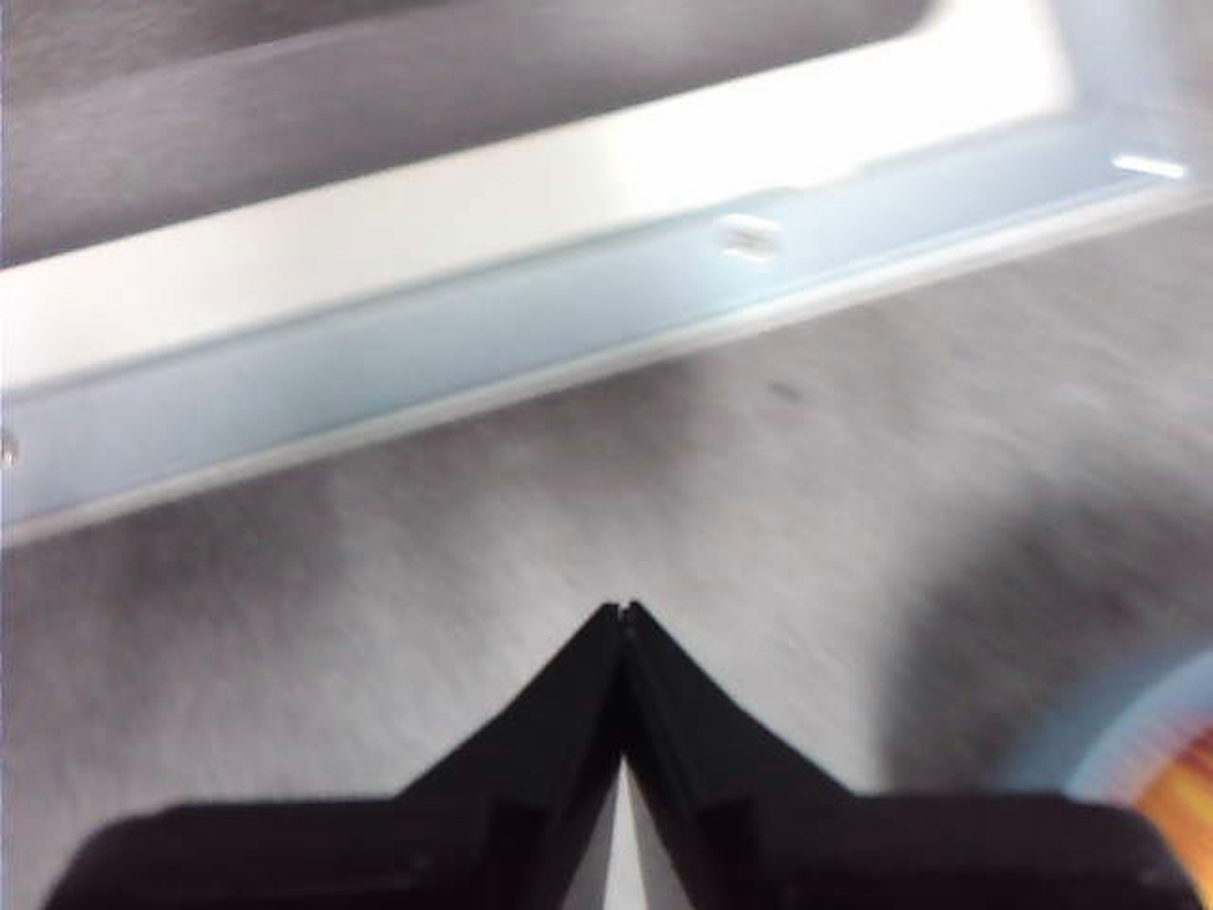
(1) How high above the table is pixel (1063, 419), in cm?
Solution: 0.0
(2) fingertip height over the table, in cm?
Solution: 7.0
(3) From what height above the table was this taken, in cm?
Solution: 19.2
